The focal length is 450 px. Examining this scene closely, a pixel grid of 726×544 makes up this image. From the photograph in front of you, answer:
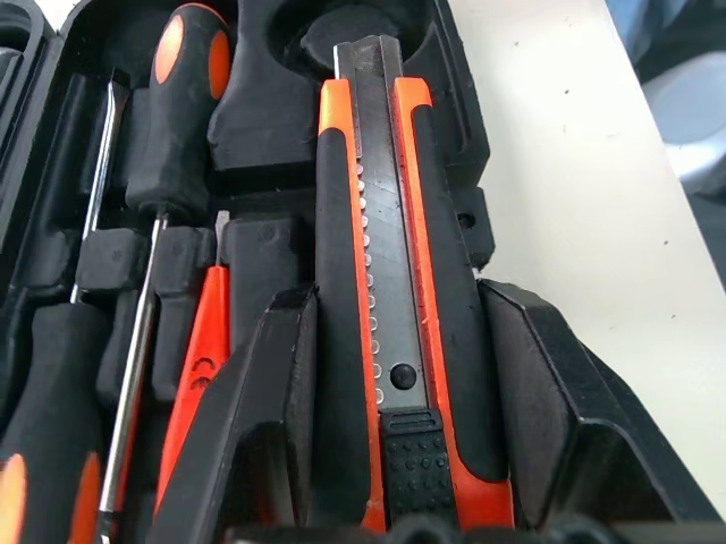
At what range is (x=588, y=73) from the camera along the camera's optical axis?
163 mm

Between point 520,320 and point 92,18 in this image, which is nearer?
point 520,320

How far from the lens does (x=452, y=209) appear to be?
96 mm

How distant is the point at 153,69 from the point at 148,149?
0.118 feet

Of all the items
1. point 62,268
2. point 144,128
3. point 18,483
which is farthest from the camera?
point 144,128

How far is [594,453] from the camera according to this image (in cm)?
5.7

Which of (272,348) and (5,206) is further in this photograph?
(5,206)

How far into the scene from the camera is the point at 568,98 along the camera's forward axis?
0.521 ft

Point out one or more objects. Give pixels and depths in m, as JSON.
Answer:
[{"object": "black-and-orange utility knife", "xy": [380, 328], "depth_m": 0.086}]

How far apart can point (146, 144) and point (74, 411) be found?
3.22 inches

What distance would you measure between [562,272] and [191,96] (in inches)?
5.16

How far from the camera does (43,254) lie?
0.425 ft

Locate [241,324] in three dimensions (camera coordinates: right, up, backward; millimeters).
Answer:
(-30, -12, -111)

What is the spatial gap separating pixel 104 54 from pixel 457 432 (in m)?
0.187

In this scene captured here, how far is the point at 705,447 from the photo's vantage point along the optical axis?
110 millimetres

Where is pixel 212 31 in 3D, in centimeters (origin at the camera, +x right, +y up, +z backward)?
(-5.4, 9.0, -16.1)

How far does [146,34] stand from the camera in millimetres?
174

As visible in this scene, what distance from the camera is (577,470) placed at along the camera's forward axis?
58 millimetres
